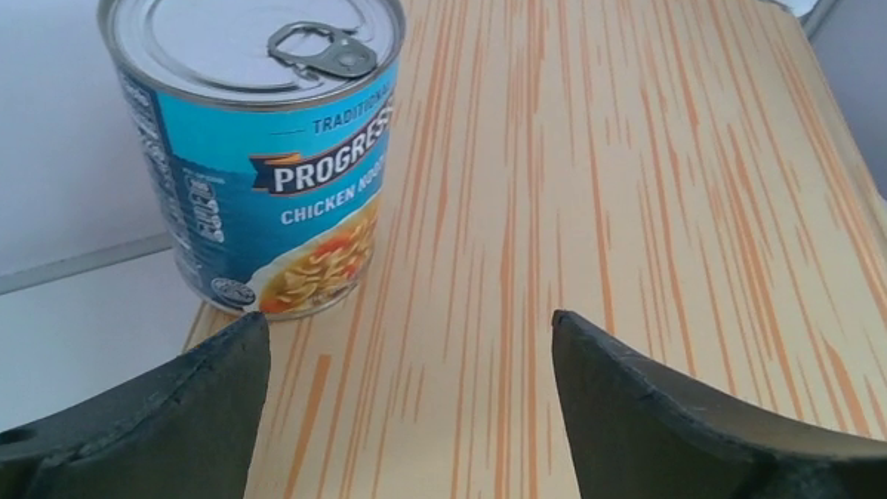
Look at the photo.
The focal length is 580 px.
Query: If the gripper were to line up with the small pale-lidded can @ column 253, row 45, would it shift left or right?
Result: left
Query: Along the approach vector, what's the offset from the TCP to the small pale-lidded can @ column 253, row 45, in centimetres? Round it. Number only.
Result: 7
